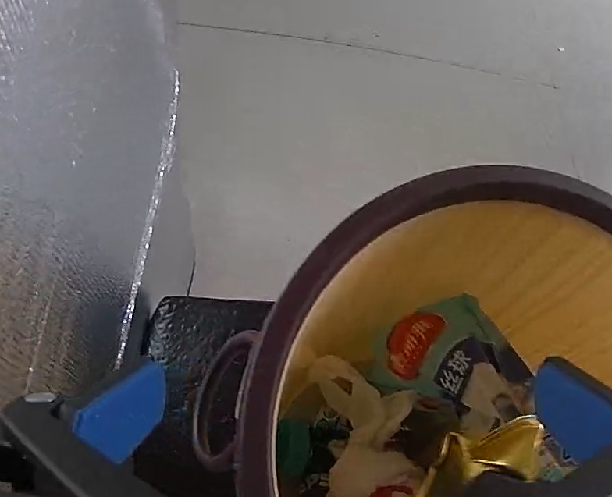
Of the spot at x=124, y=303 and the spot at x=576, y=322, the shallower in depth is the spot at x=576, y=322.
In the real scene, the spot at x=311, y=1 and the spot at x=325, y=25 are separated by 65 millimetres, point to point.
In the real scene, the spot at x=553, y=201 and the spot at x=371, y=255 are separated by 89 millimetres, point to point.
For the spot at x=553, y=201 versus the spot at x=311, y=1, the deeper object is the spot at x=311, y=1.
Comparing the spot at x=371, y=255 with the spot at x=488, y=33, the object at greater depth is the spot at x=488, y=33.
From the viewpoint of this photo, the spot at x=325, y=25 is 967 millimetres away.
